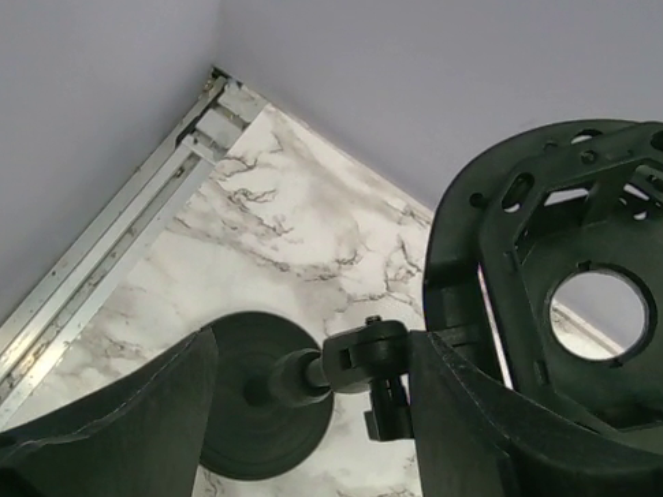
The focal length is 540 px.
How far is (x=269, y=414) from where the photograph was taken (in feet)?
1.118

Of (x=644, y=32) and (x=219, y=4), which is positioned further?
(x=219, y=4)

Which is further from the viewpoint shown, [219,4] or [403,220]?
[403,220]

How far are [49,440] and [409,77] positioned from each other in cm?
32.7

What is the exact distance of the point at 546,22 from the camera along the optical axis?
278 mm

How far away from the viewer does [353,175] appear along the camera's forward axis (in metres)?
0.433

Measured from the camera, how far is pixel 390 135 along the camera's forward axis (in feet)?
1.347

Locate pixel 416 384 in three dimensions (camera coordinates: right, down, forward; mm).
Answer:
(20, 32, 125)

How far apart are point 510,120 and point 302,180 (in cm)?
15.8

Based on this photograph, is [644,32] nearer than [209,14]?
Yes

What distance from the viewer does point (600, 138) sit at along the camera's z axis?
161 mm

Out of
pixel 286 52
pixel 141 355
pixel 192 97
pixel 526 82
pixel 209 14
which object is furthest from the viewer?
pixel 192 97

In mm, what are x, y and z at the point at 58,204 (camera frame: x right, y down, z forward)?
(-162, -26, 319)

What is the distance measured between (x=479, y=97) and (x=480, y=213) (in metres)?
0.198

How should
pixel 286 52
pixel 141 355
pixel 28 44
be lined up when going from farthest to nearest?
pixel 286 52 > pixel 141 355 > pixel 28 44

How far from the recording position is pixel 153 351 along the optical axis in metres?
0.346

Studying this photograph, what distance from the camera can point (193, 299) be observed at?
14.34 inches

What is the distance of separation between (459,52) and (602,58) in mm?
79

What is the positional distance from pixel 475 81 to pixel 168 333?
0.829ft

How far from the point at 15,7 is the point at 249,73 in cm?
24.4

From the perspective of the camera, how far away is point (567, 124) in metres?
0.170

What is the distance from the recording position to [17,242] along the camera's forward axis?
299mm

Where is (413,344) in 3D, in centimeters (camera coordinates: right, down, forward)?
(2.1, 2.4, 13.3)
